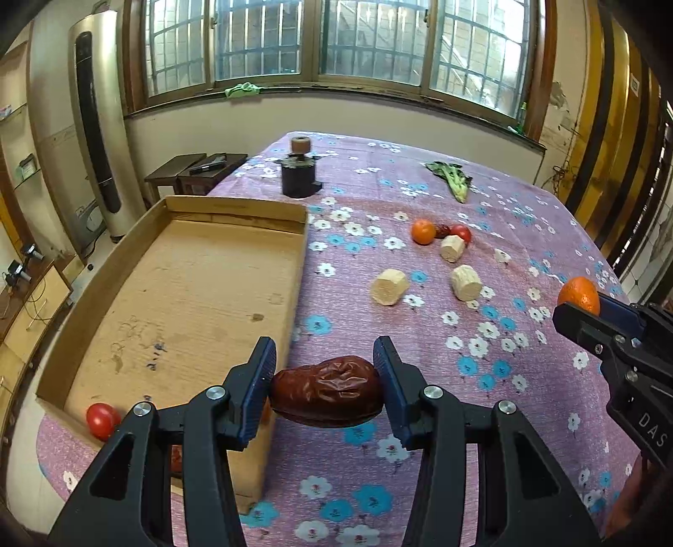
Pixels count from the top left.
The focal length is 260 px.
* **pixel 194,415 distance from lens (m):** 0.06
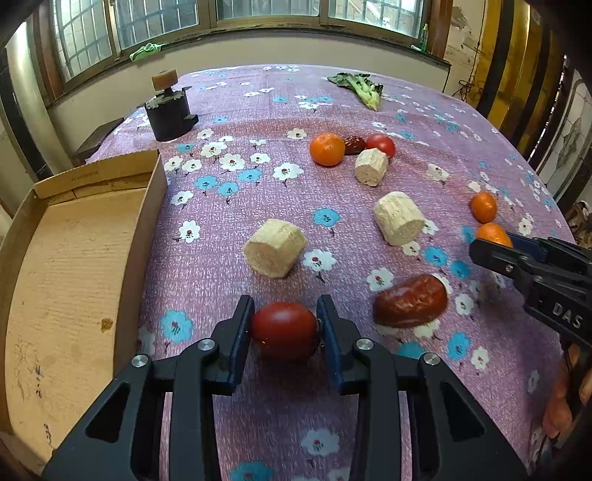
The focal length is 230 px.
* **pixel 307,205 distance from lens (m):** 0.18
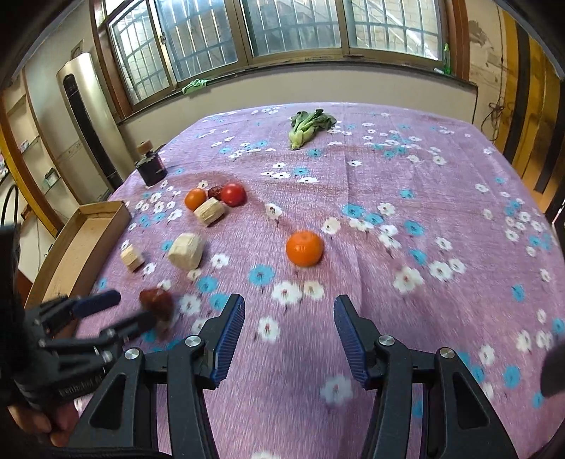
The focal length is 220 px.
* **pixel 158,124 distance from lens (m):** 1.35
